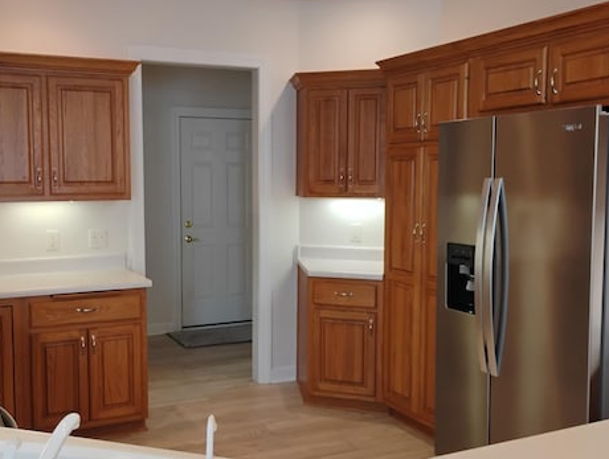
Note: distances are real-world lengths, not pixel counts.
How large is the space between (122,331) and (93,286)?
0.32 meters

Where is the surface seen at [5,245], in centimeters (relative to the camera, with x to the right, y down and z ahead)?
(-179, 10, 392)

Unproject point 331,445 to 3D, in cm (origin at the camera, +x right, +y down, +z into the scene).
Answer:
(15, 120, 378)

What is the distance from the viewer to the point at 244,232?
6483mm

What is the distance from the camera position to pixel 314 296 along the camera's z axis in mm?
4351

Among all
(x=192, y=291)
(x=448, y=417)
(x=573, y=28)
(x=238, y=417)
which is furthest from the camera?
(x=192, y=291)

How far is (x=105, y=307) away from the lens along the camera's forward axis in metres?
3.68

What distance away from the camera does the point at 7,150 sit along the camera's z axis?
3655mm

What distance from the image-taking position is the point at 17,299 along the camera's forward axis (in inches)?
136

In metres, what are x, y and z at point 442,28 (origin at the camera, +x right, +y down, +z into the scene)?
(0.90, -1.32, 4.48)

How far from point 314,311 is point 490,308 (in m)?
1.55

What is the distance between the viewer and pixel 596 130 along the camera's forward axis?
2575 mm

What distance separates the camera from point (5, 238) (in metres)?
3.92

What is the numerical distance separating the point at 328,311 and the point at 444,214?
4.08ft

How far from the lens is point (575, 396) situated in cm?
273

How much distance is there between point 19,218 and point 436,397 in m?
2.60

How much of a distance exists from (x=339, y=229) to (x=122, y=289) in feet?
5.45

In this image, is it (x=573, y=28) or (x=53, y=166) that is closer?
(x=573, y=28)

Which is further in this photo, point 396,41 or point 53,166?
point 396,41

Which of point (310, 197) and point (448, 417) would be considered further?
point (310, 197)

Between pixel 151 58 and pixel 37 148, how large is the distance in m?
0.98

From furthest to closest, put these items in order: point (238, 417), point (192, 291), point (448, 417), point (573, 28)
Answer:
point (192, 291), point (238, 417), point (448, 417), point (573, 28)

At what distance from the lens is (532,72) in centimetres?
308
